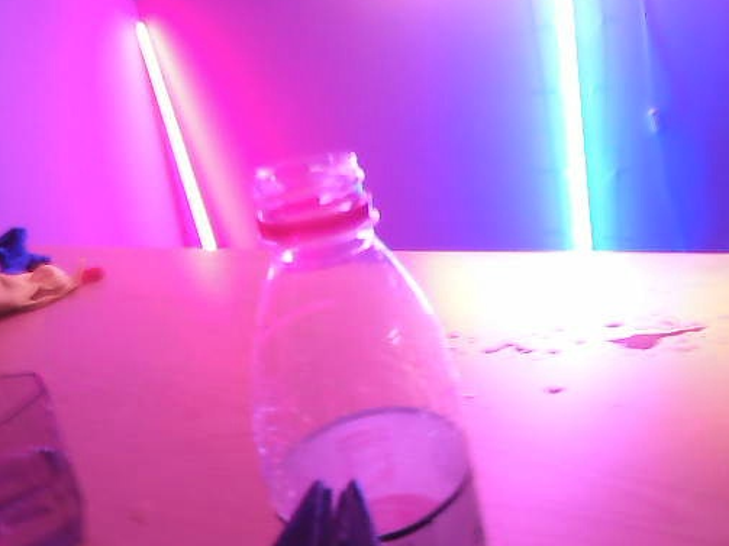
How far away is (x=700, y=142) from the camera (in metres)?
1.640

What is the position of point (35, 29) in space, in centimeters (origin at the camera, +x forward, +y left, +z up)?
(215.3, 104.7, 77.8)

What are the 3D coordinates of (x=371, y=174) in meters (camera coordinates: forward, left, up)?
(2.206, -0.024, 0.332)

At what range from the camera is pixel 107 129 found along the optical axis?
95.09 inches

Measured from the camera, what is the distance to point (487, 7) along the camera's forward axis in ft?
5.919

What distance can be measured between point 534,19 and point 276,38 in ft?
2.905

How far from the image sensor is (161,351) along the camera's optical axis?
0.685m

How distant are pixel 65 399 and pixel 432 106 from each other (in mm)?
1585

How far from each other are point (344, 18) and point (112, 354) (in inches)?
63.54

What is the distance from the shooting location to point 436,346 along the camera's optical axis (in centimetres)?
19.5

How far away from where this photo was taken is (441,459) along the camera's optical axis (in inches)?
7.57

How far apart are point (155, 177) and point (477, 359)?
231.6 centimetres

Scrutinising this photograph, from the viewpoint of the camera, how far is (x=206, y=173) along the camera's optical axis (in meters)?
2.619

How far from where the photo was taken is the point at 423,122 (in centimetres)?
203.4

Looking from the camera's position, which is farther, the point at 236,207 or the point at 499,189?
the point at 236,207

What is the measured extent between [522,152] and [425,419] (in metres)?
1.816

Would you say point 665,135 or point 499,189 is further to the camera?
point 499,189

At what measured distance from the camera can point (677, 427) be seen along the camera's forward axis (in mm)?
398

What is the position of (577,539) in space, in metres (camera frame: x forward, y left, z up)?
(0.333, -0.108, -0.135)

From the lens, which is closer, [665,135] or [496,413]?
[496,413]

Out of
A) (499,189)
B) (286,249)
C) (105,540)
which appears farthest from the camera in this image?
(499,189)

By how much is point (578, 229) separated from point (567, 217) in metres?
0.048

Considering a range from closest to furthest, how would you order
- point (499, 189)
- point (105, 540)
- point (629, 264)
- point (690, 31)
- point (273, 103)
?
point (105, 540) < point (629, 264) < point (690, 31) < point (499, 189) < point (273, 103)
